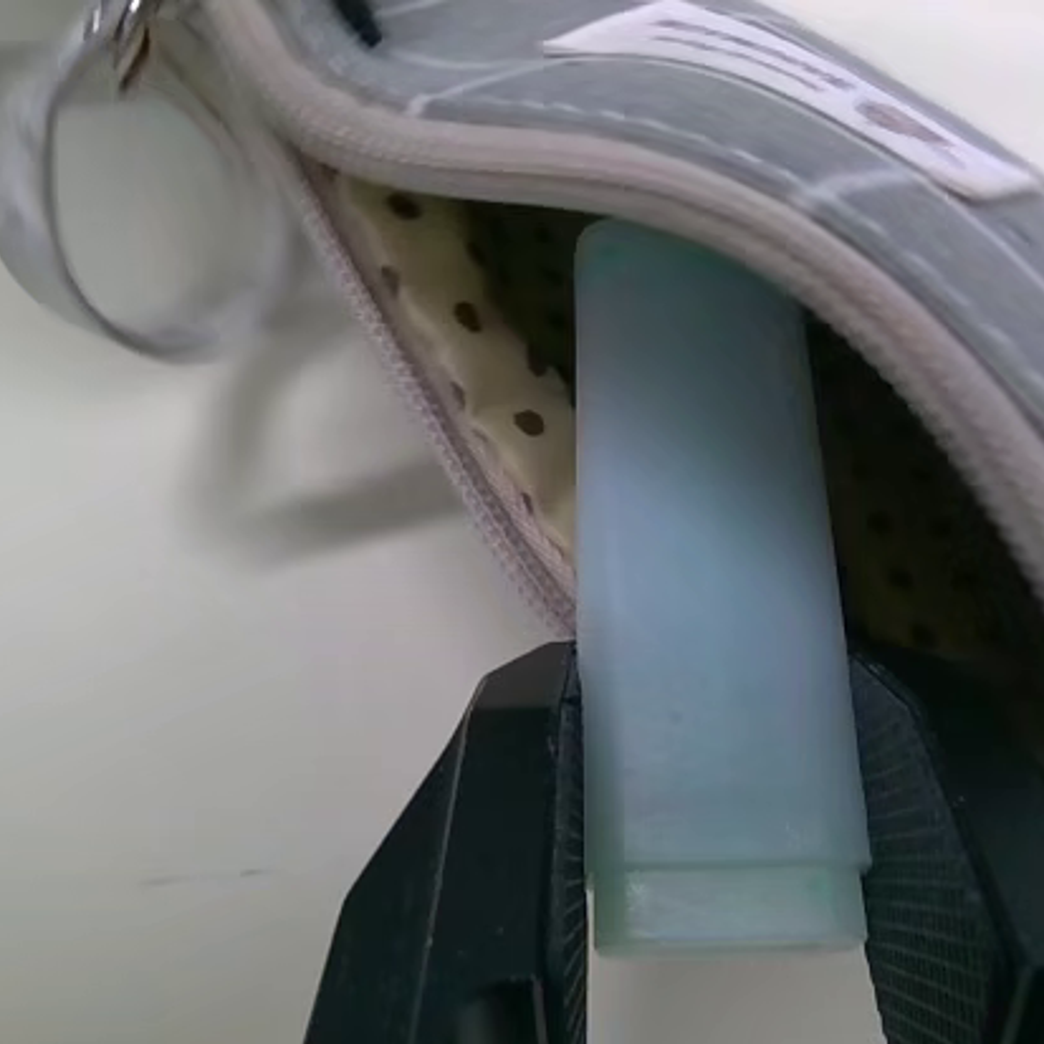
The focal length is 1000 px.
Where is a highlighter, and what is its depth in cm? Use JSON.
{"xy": [711, 580], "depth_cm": 8.4}
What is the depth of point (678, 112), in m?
0.083
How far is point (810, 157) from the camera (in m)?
0.080
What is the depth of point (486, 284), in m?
0.109
